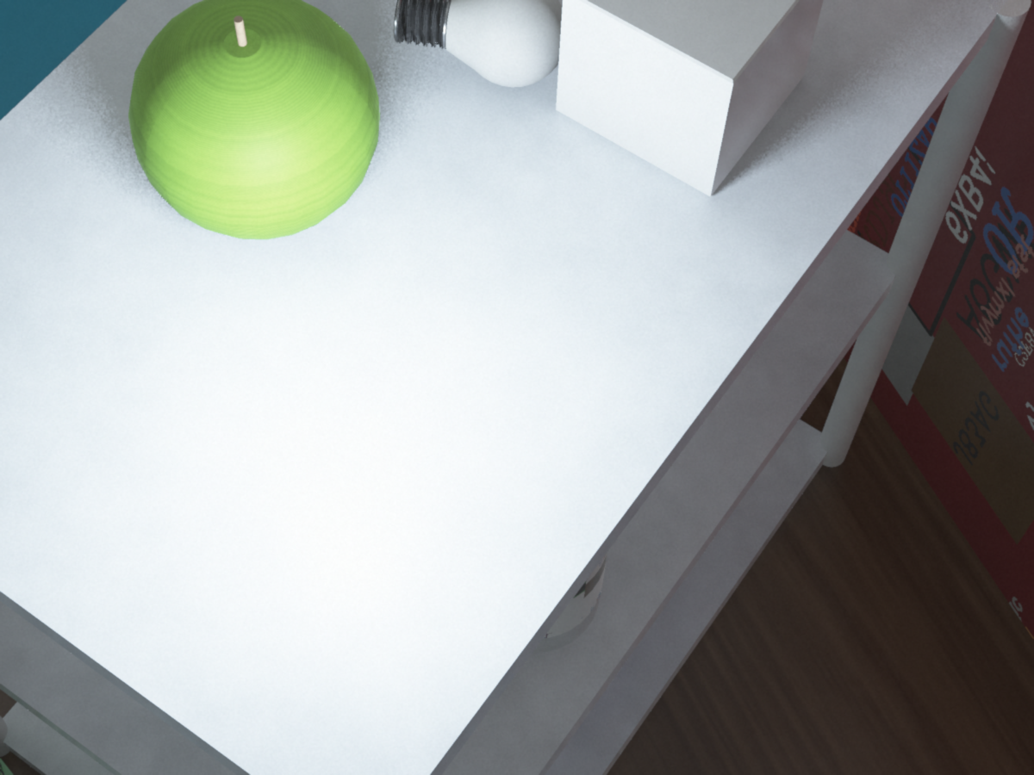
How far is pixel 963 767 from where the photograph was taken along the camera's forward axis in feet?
2.753

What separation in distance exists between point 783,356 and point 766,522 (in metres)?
0.168

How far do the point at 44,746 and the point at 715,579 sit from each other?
0.322m

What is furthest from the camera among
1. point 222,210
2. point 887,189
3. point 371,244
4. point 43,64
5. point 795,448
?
point 43,64

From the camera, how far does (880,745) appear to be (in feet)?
2.767

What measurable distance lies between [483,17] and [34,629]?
0.288m

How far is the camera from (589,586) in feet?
2.082

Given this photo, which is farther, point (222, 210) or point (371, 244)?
point (371, 244)

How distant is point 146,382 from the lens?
0.533 metres

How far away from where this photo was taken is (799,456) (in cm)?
89.8

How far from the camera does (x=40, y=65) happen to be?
71.56 inches

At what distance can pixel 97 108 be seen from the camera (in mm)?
580

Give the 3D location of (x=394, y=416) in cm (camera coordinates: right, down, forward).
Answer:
(-3.6, 0.8, 52.9)

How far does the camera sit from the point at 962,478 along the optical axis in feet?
2.857

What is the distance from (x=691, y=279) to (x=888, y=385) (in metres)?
0.377

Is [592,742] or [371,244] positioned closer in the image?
[371,244]

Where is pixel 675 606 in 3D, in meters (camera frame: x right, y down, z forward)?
(0.075, 0.104, 0.859)

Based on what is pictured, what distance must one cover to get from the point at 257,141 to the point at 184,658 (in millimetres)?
144

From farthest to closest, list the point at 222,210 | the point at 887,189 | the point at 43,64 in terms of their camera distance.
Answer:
the point at 43,64 → the point at 887,189 → the point at 222,210

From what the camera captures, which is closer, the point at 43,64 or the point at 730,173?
the point at 730,173

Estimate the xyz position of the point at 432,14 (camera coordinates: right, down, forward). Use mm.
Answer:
(-27, -118, 572)

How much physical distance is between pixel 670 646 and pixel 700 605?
0.025m

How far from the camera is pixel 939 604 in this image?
87.7 centimetres
